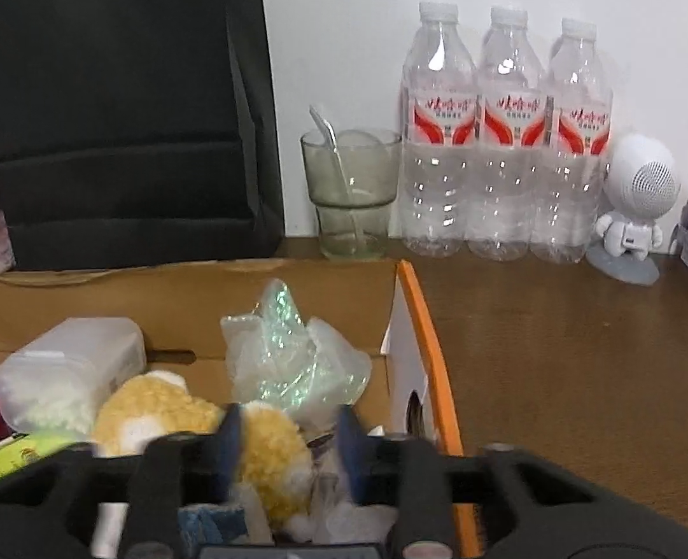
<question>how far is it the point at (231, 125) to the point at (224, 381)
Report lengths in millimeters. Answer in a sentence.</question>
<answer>In the real scene, the point at (231, 125) and the point at (224, 381) are separated by 174 millimeters, point to point.</answer>
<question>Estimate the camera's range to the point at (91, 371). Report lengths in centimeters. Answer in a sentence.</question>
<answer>The point at (91, 371) sits 21.4 centimeters from the camera.</answer>
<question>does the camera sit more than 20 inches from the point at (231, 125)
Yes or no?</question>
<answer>no</answer>
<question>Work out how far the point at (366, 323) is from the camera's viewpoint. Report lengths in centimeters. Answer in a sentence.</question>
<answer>The point at (366, 323) appears at a camera distance of 29.0 centimeters.</answer>
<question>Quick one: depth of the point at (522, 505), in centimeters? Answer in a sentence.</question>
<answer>The distance between the lens and the point at (522, 505) is 6.6 centimeters.</answer>
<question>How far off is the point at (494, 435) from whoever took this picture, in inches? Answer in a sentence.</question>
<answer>In this image, the depth of the point at (494, 435) is roughly 9.7 inches.</answer>
